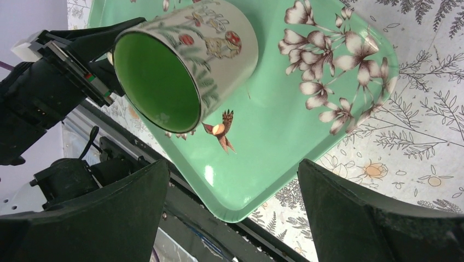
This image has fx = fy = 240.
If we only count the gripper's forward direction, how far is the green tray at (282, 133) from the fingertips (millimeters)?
Roughly 100 millimeters.
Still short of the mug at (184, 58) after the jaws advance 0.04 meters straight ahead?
yes
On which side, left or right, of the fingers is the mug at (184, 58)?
The mug at (184, 58)? left.
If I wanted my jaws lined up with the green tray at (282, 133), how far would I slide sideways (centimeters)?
I'd say 6 centimeters to the right.
